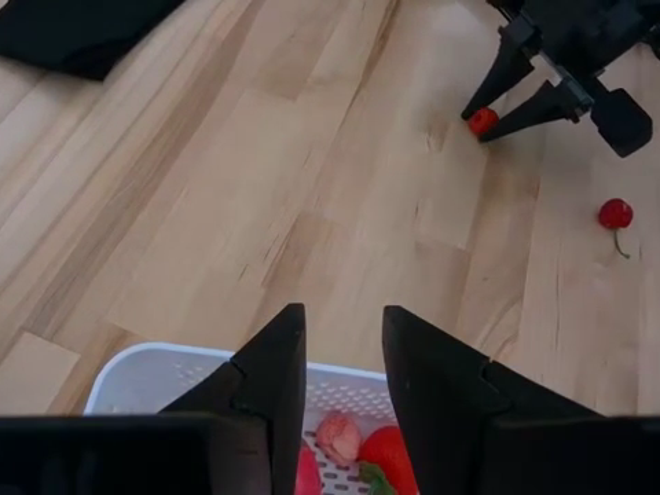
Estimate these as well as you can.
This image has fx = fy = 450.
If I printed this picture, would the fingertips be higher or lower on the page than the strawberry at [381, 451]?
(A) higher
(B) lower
A
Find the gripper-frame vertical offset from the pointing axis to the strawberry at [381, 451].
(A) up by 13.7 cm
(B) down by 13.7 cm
B
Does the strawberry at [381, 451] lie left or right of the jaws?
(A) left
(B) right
B
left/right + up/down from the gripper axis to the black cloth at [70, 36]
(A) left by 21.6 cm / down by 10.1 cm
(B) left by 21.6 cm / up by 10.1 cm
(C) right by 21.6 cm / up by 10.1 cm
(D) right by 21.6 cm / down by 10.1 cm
B
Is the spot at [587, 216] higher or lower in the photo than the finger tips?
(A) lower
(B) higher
B
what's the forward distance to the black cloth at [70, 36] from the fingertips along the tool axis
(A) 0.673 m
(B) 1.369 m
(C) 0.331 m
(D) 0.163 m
C
